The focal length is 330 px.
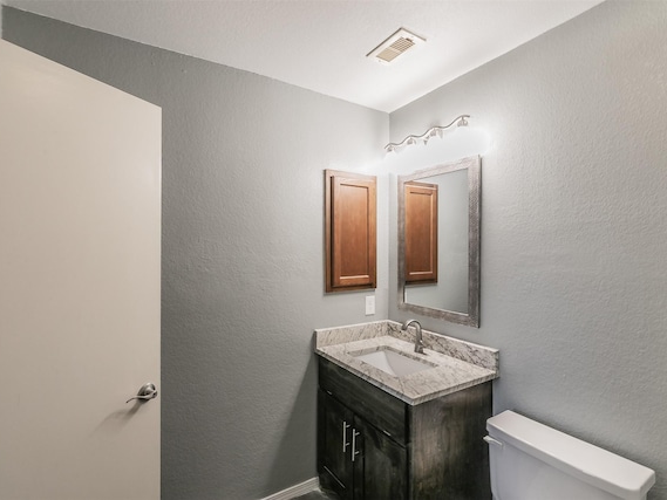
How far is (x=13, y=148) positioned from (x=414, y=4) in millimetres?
1461

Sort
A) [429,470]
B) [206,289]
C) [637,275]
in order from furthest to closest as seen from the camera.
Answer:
[206,289] > [429,470] > [637,275]

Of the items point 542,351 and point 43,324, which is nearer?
point 43,324

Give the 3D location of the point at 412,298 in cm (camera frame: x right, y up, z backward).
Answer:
(51, -31, -215)

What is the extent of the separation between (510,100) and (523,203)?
515mm

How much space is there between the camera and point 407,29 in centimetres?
146

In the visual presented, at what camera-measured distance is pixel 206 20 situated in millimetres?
1441

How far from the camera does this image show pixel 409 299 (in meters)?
2.17

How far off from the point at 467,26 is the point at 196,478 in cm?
254

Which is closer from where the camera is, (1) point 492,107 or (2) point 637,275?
(2) point 637,275

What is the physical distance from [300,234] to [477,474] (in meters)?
1.55

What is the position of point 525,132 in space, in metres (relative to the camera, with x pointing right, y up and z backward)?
(0.91, 0.55, -1.54)

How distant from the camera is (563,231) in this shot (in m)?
1.40

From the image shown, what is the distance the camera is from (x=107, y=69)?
153 cm

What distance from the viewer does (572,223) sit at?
1.37 m

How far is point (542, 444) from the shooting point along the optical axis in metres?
1.27

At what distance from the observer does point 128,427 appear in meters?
1.21

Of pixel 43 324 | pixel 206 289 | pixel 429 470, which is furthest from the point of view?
pixel 206 289

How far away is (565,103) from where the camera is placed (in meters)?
1.40

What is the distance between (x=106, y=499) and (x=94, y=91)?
140 centimetres

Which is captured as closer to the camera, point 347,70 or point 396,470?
point 396,470

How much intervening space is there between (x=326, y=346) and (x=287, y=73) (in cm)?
163

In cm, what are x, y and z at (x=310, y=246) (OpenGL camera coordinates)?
(-14, 2, -206)
